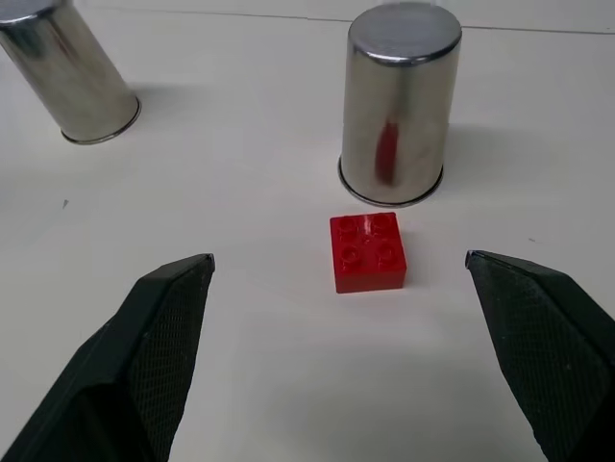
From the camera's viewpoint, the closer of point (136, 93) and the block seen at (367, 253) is the block seen at (367, 253).
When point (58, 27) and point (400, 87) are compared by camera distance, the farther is point (58, 27).
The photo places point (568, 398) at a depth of 65 mm.
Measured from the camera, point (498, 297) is 88 mm away.
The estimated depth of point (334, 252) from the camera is 173 mm.
